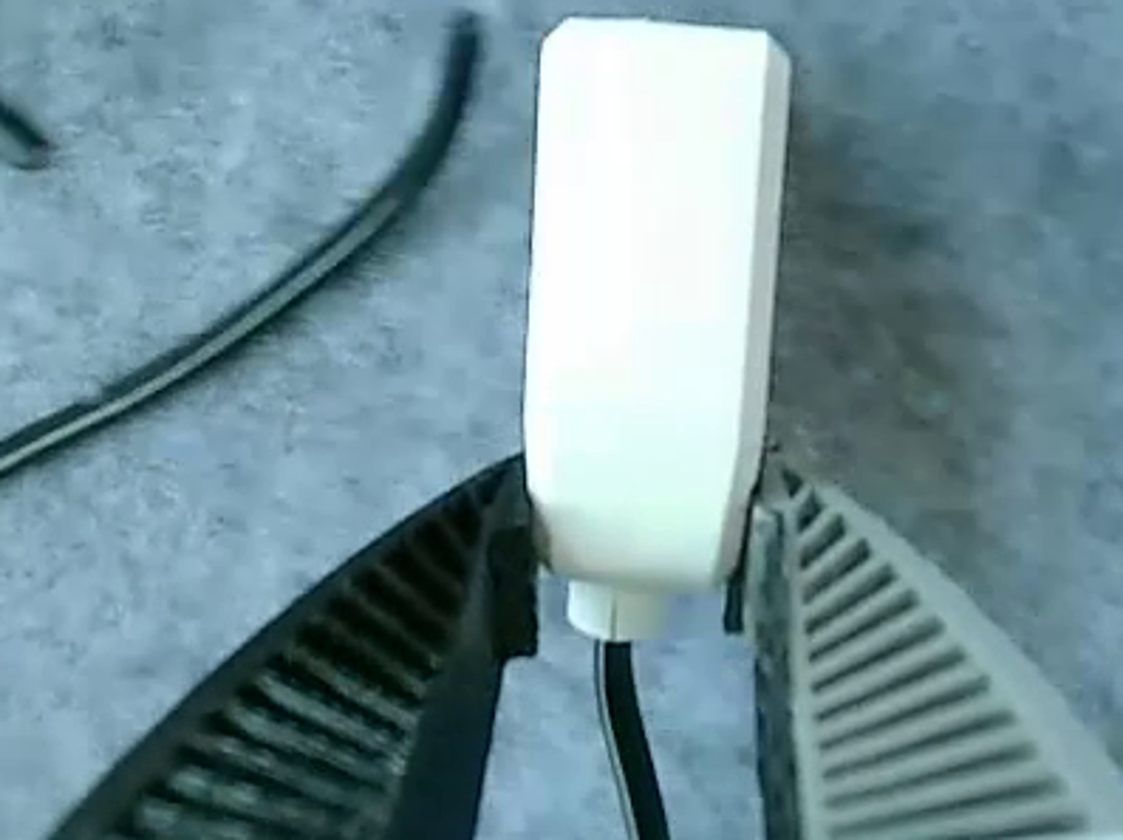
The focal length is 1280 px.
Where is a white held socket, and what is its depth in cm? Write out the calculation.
Location: (660, 250)
Opposite edges: (633, 606), (667, 24)
Size in pixels = √((667 - 633)² + (606 - 24)²) = 583 px
Actual size ≈ 5.4 cm
Depth = focal length · actual size / size in pixels = 1280 · 5.4 / 583 = 11.9 cm
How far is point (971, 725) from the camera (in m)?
0.09
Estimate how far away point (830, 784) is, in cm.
8.8
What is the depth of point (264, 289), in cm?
16.0
